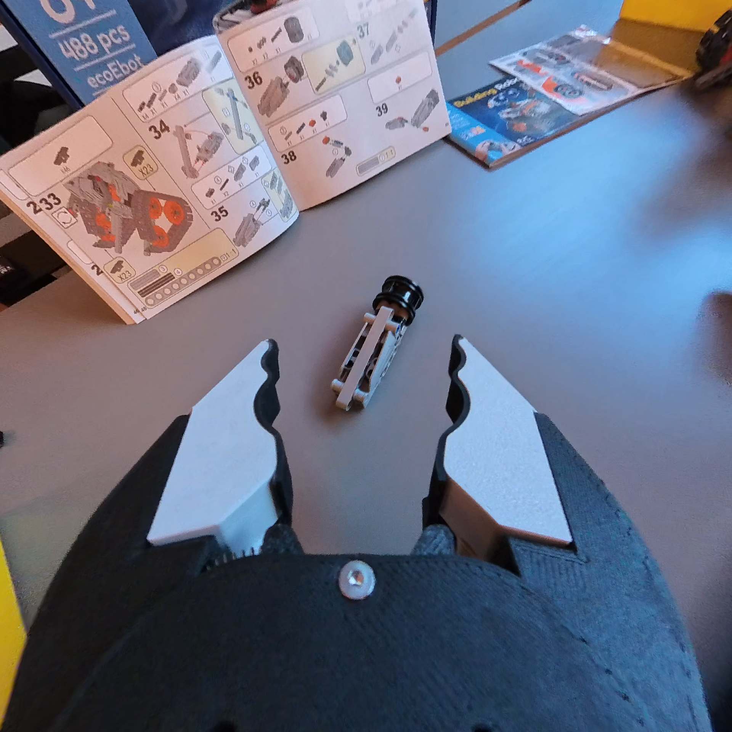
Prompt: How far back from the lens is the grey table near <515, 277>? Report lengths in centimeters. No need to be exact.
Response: 23 centimeters

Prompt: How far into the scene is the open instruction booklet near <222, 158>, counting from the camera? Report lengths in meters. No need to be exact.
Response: 0.23 meters

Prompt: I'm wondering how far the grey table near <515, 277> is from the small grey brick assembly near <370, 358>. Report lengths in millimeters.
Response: 129 millimeters

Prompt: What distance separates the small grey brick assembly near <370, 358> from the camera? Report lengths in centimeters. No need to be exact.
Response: 19 centimeters

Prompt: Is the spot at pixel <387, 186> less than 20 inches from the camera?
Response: Yes

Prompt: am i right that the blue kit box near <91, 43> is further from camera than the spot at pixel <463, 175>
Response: No

